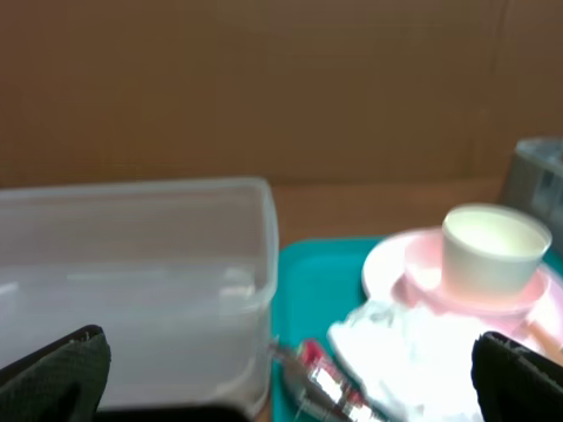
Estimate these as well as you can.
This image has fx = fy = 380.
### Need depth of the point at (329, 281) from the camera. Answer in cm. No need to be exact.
It's roughly 40 cm from the lens.

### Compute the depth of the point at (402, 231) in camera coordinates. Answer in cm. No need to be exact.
The camera is 49 cm from the point at (402, 231).

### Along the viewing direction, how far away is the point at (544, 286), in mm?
The camera is 293 mm from the point at (544, 286).

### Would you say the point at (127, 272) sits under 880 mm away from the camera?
yes

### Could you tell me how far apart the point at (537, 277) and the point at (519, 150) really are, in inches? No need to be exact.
Approximately 9 in.

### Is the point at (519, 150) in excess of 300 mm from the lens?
yes

